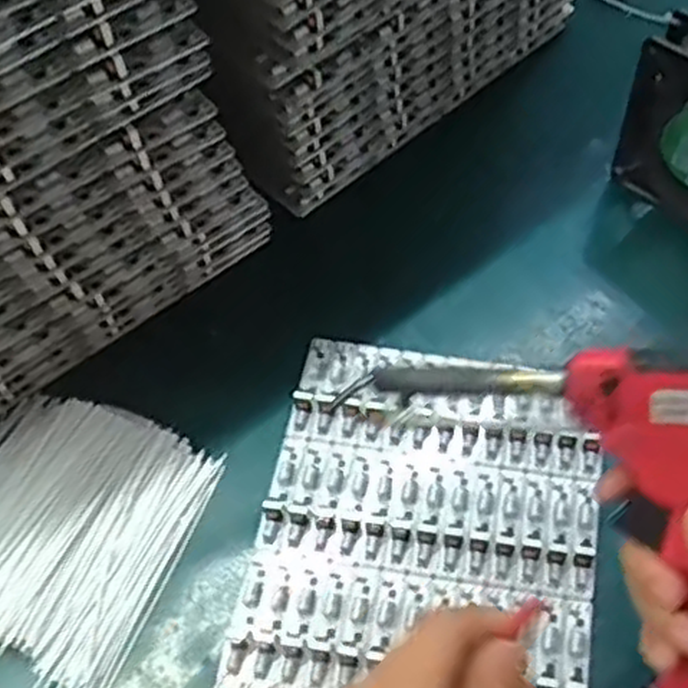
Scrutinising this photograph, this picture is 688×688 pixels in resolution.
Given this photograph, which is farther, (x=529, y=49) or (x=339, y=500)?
(x=529, y=49)

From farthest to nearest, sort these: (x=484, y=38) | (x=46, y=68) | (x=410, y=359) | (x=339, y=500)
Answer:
1. (x=484, y=38)
2. (x=410, y=359)
3. (x=339, y=500)
4. (x=46, y=68)

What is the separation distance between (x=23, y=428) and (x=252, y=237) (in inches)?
7.55

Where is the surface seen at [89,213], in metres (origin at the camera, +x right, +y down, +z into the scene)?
(-0.139, -0.070, 0.494)

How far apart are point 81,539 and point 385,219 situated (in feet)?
1.340

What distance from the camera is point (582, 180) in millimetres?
638

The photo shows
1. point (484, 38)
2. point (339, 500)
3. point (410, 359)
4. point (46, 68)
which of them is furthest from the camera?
point (484, 38)

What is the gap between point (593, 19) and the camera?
28.56 inches

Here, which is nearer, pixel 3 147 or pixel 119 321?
pixel 3 147

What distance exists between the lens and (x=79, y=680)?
44.0 cm

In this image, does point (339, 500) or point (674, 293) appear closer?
point (339, 500)

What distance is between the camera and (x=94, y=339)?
0.555m

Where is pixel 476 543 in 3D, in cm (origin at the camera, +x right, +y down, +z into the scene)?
(7.5, 11.4, 45.9)

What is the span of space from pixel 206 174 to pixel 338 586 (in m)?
0.258

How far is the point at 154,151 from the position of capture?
0.495m

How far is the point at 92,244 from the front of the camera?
506 millimetres

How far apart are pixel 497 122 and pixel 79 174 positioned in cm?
39.1

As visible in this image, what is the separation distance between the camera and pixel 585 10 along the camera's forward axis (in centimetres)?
72.7

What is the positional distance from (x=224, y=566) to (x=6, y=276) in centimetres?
19.9

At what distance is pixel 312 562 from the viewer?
466 mm

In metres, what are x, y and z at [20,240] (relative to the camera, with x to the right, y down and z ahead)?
(-0.170, -0.052, 0.475)

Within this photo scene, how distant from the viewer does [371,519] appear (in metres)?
0.476

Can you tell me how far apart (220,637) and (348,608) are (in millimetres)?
71
